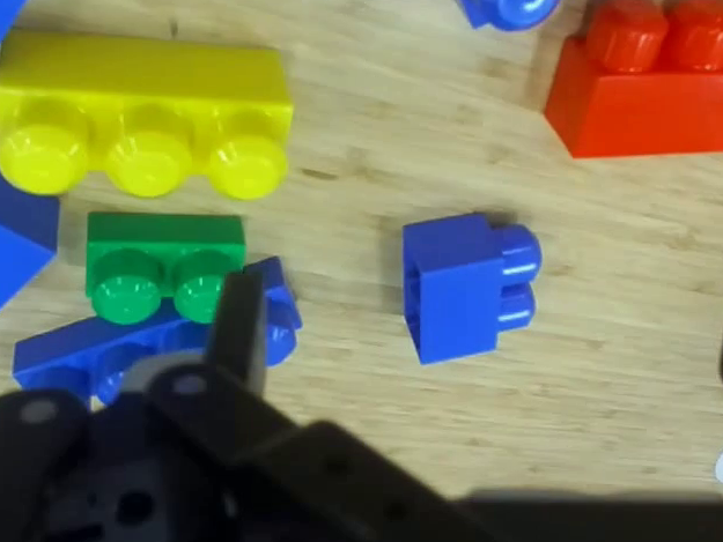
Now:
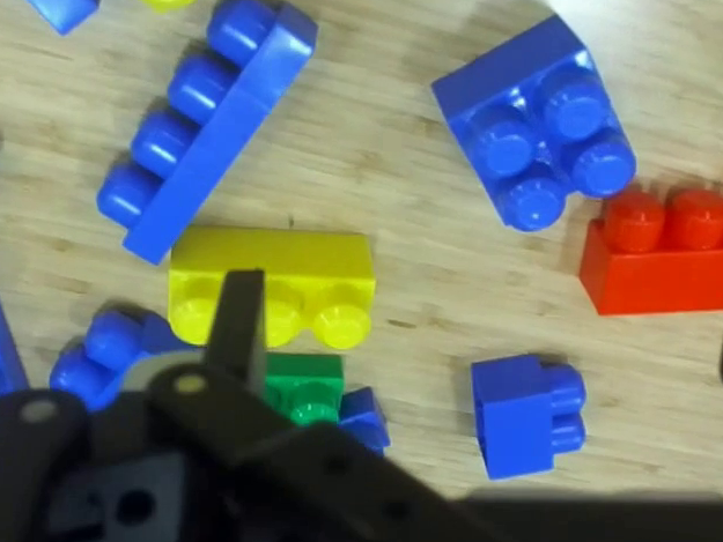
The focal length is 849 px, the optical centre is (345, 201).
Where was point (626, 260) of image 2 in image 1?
[614, 83]
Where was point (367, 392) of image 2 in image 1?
[274, 263]
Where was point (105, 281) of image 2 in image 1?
out of view
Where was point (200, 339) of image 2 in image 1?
[45, 186]
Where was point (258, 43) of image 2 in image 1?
out of view
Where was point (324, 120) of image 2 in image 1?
out of view
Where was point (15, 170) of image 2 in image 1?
out of view
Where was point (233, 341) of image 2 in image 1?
on the gripper
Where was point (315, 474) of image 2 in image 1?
on the gripper
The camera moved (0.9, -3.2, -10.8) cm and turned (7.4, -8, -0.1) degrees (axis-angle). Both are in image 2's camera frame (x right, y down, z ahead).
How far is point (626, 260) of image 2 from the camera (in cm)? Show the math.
In image 1: (614, 83)
Lens distortion: small
With the camera's turn undone = (614, 83) rotated by (-7.4, 8, 0.1) degrees = (748, 191)
Shift in x = 748 - 626 = 122 px
Pixels from centre = 748 - 345 = 403 px
Depth = (focal length * move right - pixels from centre * move ahead) / shift = (849 * 0.9 - 403 * (-10.8)) / 122 = (764.1 - (-4352.4)) / 122 = 5116.5 / 122 = 41.9 cm
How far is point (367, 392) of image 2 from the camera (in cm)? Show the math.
In image 1: (274, 263)
Lens distortion: small
With the camera's turn undone = (274, 263) rotated by (-7.4, 8, 0.1) degrees = (393, 375)
Shift in x = 393 - 367 = 26 px
Pixels from centre = 393 - 345 = 48 px
Depth = (focal length * move right - pixels from centre * move ahead) / shift = (849 * 0.9 - 48 * (-10.8)) / 26 = (764.1 - (-518.4)) / 26 = 1282.5 / 26 = 49.3 cm
